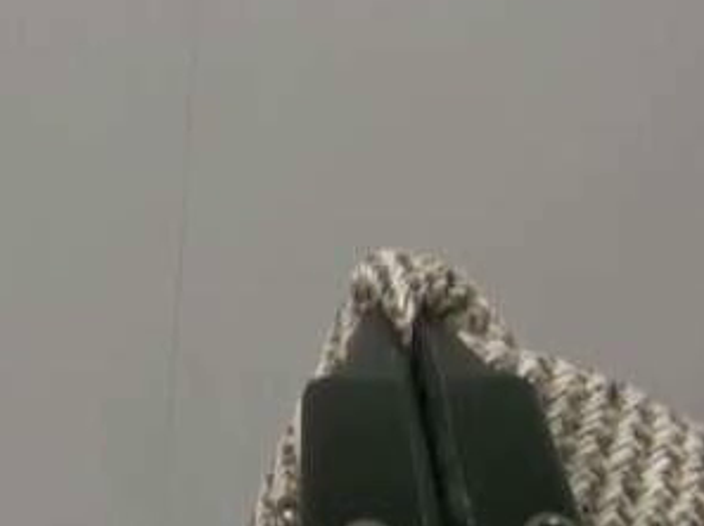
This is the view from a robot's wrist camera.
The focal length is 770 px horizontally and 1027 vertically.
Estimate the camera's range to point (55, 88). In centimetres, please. 59.4 cm or so.
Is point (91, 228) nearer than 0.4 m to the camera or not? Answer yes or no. no
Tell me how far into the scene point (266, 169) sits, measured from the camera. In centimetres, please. Maybe 66.3 cm.
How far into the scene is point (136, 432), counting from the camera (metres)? I'd say 0.659 m.
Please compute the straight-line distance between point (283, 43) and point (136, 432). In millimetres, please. About 278 mm, straight-line.
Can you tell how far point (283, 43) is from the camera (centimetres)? Estimated at 65.2 cm.
